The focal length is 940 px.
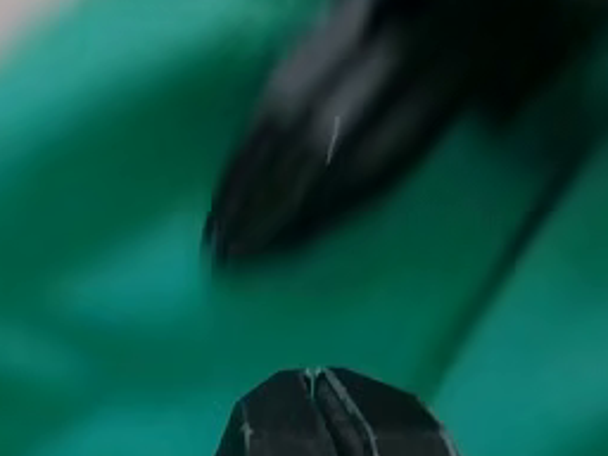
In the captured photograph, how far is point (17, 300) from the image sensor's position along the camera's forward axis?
16.6 cm

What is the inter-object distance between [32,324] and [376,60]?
0.095 m

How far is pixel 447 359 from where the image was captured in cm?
17.5

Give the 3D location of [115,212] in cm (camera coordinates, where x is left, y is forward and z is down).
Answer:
(3.7, 18.2, -0.3)

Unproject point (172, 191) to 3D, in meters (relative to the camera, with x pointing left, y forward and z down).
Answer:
(0.027, 0.192, -0.007)

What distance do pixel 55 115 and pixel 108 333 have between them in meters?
0.050

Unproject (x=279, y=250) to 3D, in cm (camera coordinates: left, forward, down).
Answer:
(0.6, 19.2, 0.5)

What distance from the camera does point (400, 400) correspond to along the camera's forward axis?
8.1 centimetres

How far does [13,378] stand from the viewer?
0.519 ft

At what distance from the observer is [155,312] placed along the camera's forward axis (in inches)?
6.79

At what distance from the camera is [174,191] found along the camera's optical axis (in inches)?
7.57

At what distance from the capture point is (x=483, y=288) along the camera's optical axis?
18.8 centimetres

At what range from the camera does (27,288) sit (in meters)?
0.168

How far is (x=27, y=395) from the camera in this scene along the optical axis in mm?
157
